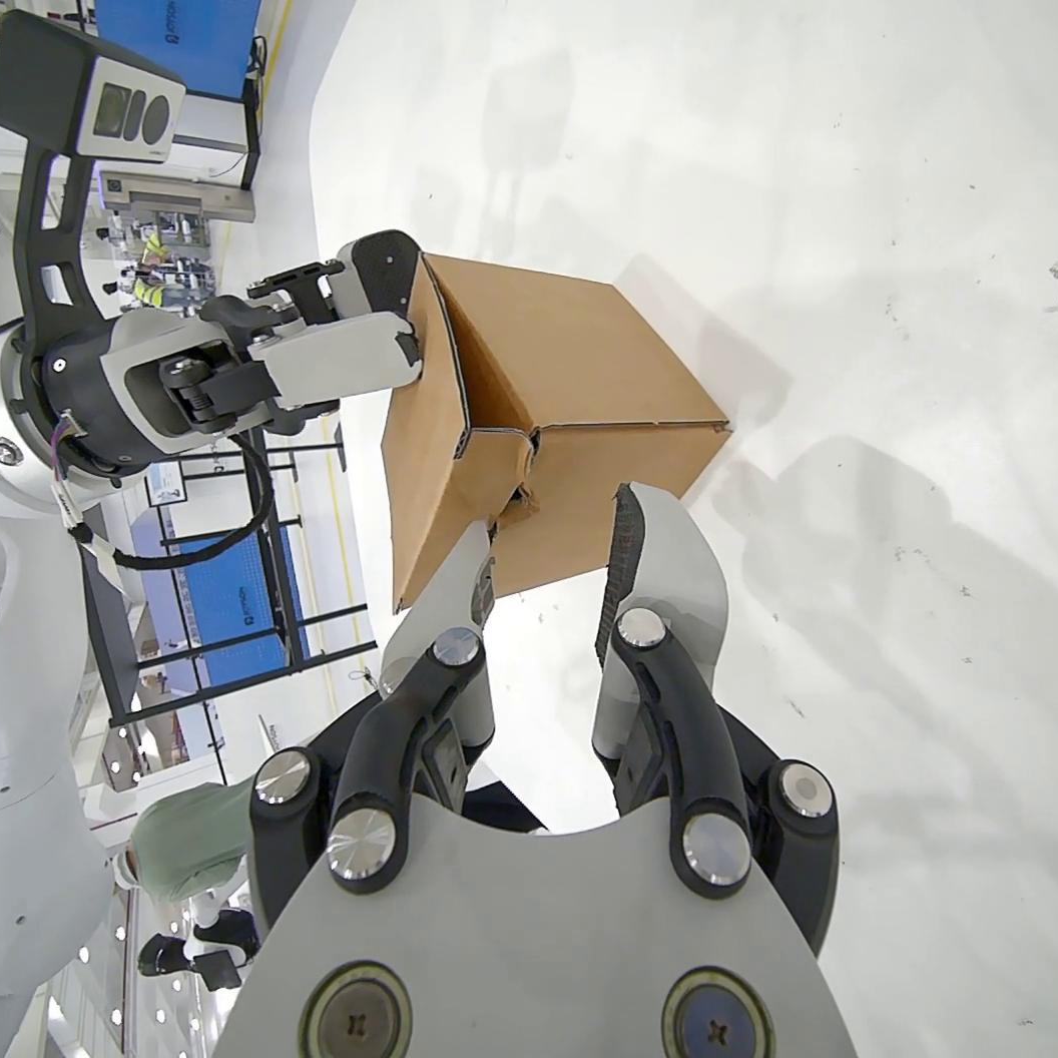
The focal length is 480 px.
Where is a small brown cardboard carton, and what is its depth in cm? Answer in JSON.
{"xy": [545, 398], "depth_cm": 12.3}
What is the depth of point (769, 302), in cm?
14.0
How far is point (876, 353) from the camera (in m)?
0.120
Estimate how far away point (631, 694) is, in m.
0.082
